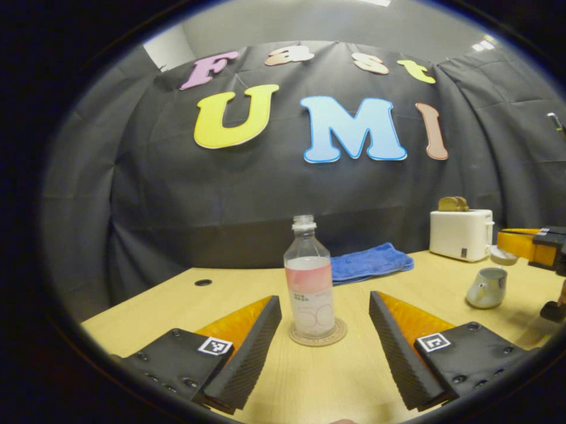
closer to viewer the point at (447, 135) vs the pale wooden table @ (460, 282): The pale wooden table @ (460, 282).
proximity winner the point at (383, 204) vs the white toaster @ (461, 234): The white toaster @ (461, 234).
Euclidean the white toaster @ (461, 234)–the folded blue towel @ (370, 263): 32.8 centimetres.
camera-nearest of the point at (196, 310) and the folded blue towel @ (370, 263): The point at (196, 310).
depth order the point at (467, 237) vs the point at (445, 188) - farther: The point at (445, 188).
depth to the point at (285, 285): 51.3 centimetres.
